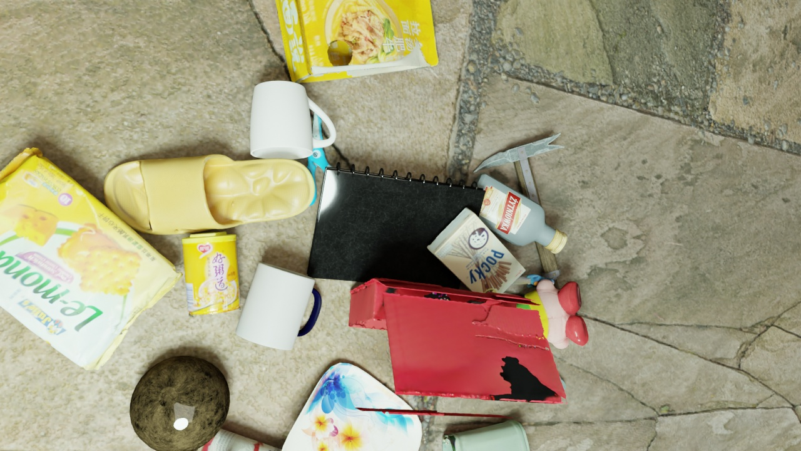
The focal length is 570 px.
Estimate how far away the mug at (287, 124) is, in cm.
76.6
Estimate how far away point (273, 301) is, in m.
0.735
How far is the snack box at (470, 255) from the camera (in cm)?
84.3
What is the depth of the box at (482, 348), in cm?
71.6
